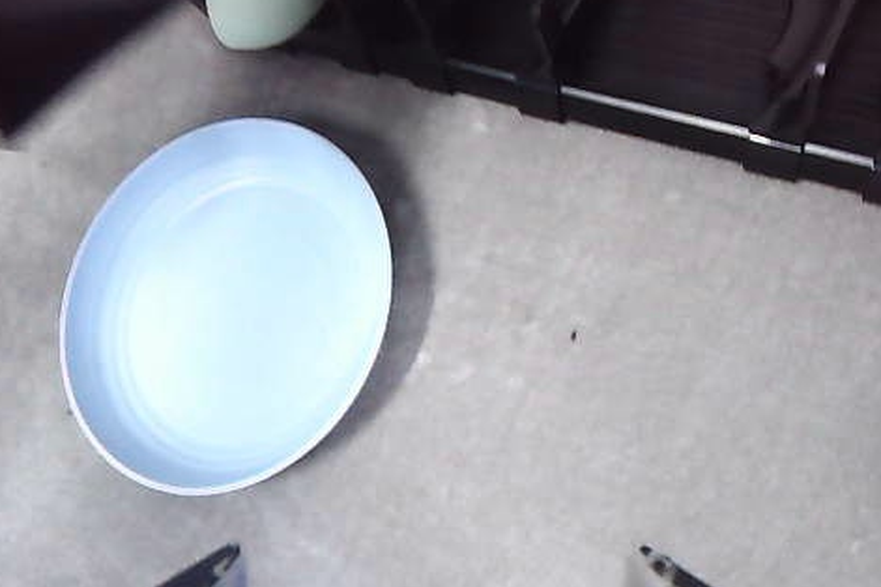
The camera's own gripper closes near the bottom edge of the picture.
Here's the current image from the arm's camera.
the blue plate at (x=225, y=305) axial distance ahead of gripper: 33.6 cm
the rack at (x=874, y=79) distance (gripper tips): 33.2 cm
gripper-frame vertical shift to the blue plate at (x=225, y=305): 4.4 cm down
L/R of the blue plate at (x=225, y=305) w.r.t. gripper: left
